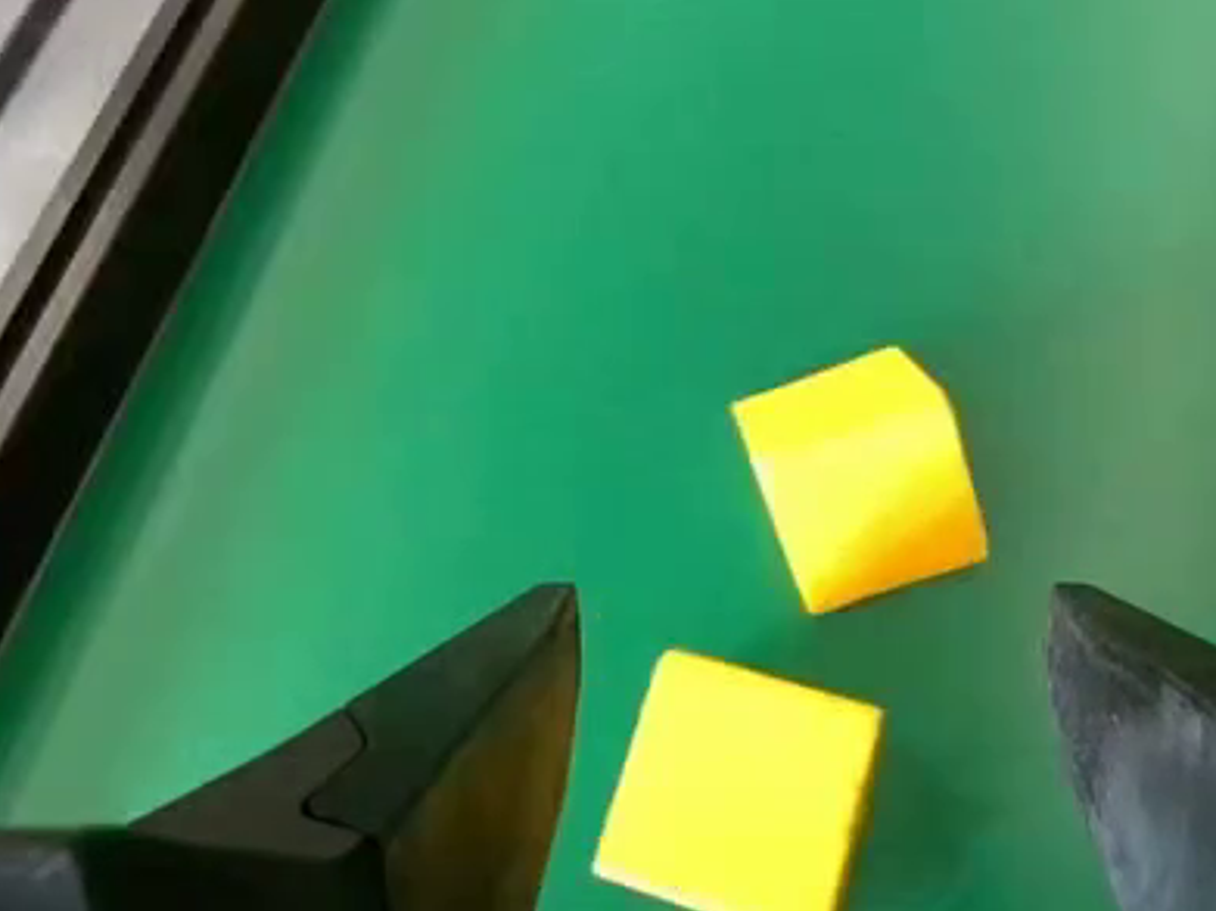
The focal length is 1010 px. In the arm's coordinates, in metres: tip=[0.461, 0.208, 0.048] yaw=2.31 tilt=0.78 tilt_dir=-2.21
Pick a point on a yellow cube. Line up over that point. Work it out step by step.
Yellow cube: at (735, 819)
Where the gripper would land: (840, 669)
Offset right in the image: about -0.013 m
Offset up in the image: about -0.017 m
Image right, in the arm's axes = (cos(yaw), sin(yaw)) = (cos(2.31), sin(2.31)) = (-0.674, 0.739)
Image up, in the arm's axes = (-sin(yaw), cos(yaw)) = (-0.739, -0.674)
Move = offset right * image right + offset up * image up = -0.013 * (-0.674, 0.739) + (-0.017) * (-0.739, -0.674) = (0.021, 0.002) m
Goal = tip + move = (0.461, 0.208) + (0.021, 0.002) = (0.482, 0.210) m
Length of the move = sqrt(0.021^2 + 0.002^2) = 0.021 m
Lined up before moving (within 0.02 m)? 0.021 >= 0.02, so no
